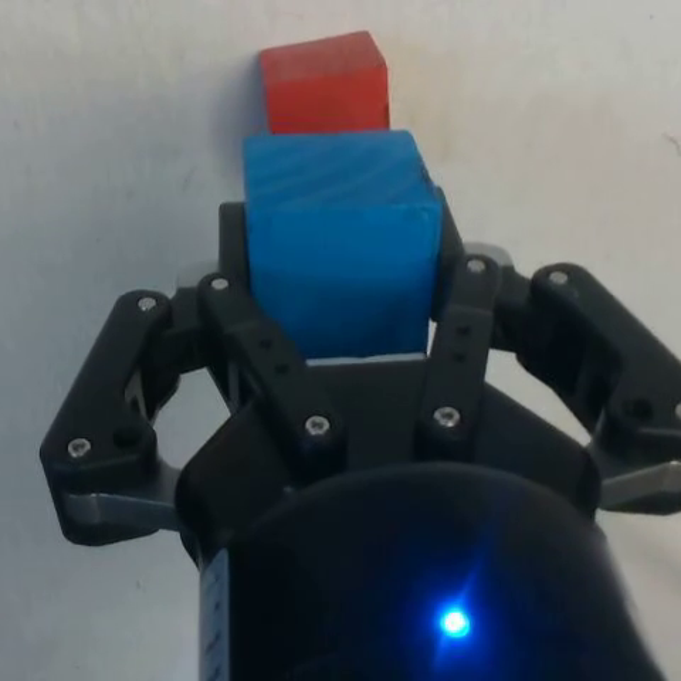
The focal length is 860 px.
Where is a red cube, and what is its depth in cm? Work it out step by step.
Position in the image: (327, 85)
Endpoints: (266, 95), (388, 78)
Apparent span = √((388 - 266)² + (95 - 78)²) = 123 px
True span ≈ 4.7 cm
Distance = focal length · true span / apparent span = 860 · 4.7 / 123 = 32.9 cm
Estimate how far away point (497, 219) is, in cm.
42.7
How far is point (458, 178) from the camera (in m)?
0.415
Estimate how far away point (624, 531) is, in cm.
54.8
